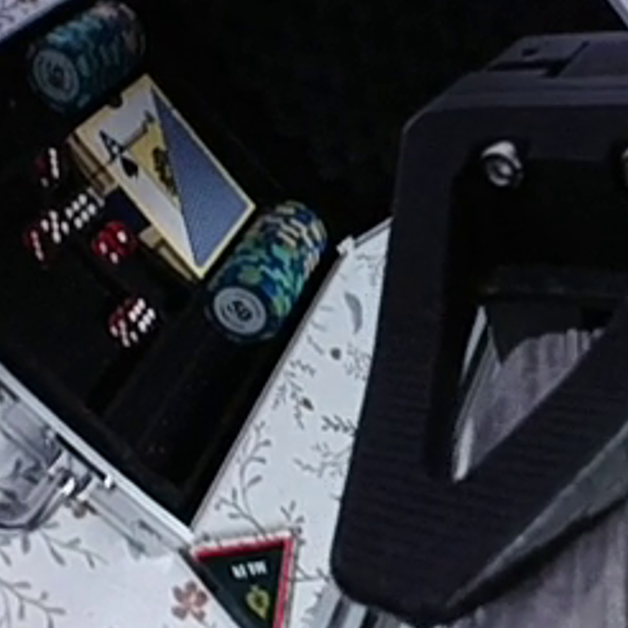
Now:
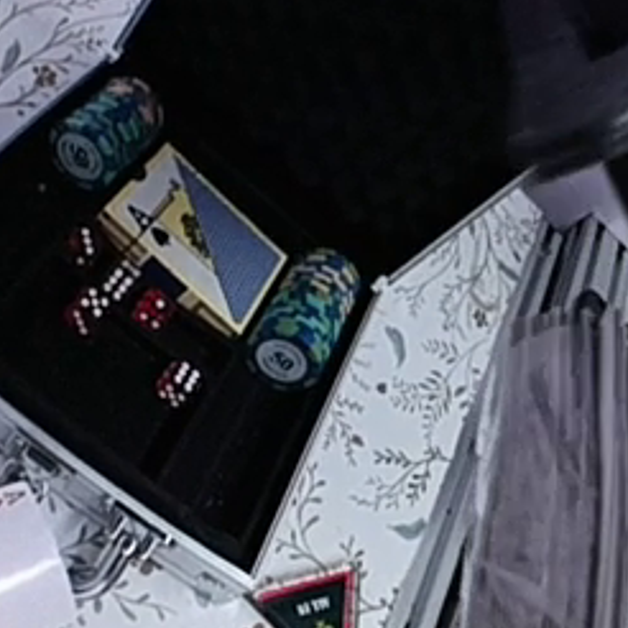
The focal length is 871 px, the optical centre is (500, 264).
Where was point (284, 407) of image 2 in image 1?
[237, 358]
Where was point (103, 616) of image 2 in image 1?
[30, 557]
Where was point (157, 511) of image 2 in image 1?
[98, 450]
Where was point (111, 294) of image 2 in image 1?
[72, 220]
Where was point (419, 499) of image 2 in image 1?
hidden
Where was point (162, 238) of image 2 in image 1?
[130, 169]
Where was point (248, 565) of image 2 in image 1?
[188, 518]
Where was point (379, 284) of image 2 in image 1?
[345, 245]
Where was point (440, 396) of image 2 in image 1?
hidden
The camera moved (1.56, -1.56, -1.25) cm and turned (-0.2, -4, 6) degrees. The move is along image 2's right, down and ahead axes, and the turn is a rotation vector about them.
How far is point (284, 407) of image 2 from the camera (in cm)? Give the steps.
Same point in image 1: (237, 358)
Lens distortion: too large to triangulate
Estimated depth ≈ 41.0 cm
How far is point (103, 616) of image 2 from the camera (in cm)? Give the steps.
Same point in image 1: (30, 557)
Lens distortion: too large to triangulate
Estimated depth ≈ 30.5 cm
